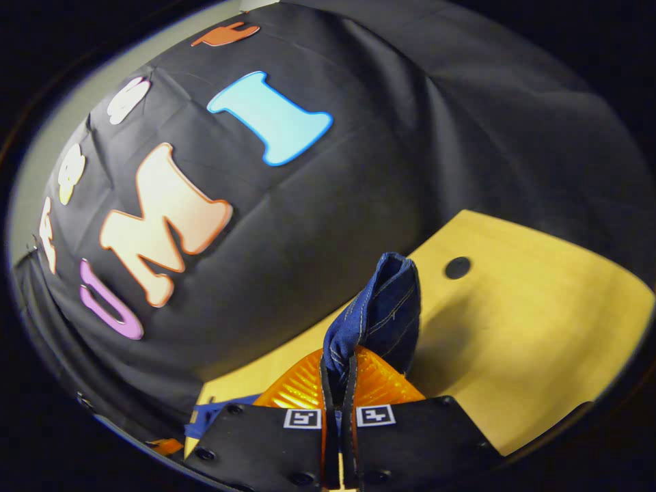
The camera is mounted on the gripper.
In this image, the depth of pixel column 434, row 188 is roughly 49.4 cm.
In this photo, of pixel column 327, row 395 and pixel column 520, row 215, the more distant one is pixel column 520, row 215.
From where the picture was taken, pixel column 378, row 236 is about 49.5 cm away.
